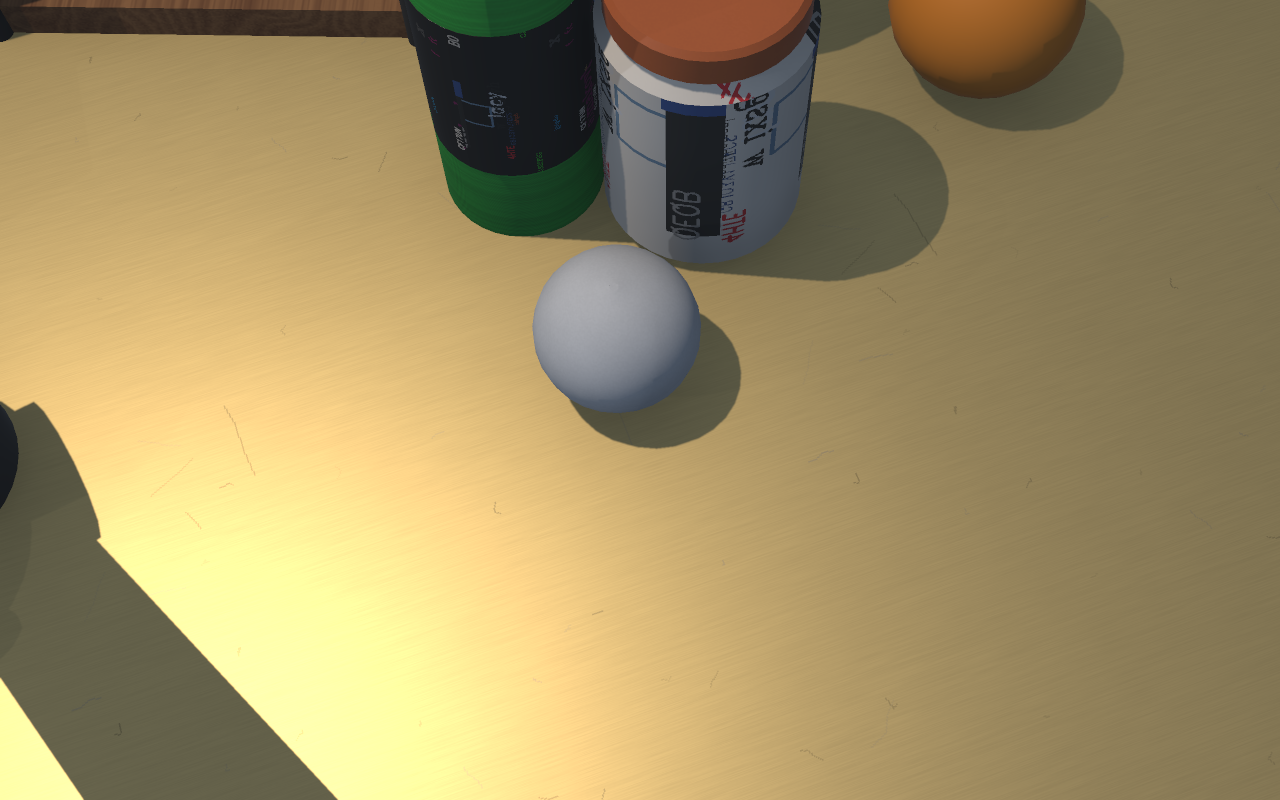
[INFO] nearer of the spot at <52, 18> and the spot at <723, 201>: the spot at <723, 201>
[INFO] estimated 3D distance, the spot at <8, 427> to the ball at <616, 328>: 214 millimetres
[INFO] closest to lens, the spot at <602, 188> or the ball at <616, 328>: the ball at <616, 328>
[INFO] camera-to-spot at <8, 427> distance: 542 millimetres
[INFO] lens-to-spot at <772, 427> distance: 550 millimetres
